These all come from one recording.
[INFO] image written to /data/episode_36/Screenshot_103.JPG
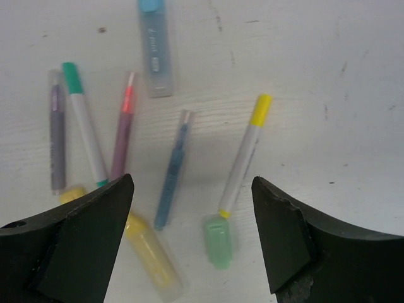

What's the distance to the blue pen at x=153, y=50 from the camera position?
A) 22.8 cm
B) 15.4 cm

A

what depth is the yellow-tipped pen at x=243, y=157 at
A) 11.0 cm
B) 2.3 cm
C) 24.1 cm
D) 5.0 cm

C

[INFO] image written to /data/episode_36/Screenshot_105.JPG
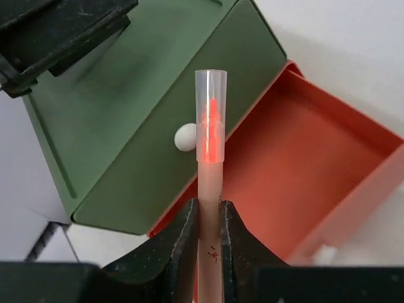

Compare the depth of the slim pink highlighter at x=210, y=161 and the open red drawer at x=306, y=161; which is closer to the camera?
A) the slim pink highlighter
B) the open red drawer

A

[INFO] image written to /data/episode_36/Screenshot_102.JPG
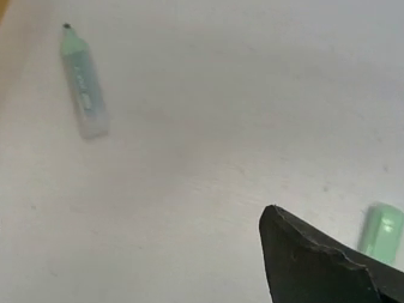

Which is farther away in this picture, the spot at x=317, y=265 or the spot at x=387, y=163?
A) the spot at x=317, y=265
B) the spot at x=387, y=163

B

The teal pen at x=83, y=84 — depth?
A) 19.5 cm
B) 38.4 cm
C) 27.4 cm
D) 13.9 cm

B

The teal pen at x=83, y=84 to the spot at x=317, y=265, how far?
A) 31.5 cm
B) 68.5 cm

A

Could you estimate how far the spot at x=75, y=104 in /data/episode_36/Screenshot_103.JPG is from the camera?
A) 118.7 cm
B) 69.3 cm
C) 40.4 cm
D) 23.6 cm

D

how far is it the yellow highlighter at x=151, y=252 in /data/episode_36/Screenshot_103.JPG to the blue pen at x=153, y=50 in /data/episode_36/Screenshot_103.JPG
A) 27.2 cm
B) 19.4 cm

B

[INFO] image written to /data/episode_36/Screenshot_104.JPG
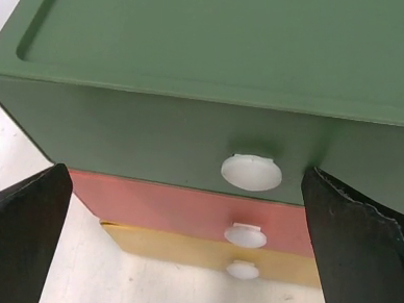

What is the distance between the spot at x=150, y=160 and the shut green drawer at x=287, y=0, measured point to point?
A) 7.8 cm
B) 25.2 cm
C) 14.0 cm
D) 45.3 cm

A

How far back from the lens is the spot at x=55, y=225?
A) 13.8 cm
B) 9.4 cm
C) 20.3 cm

A

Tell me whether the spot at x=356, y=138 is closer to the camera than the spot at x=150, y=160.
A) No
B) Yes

B

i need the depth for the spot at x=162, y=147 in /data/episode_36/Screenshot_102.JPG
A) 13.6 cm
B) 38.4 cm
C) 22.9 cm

B

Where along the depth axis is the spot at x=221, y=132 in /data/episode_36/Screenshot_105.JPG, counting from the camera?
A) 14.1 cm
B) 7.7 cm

A

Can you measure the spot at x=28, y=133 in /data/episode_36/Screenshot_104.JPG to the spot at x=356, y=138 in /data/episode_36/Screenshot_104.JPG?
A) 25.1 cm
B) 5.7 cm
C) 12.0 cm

C

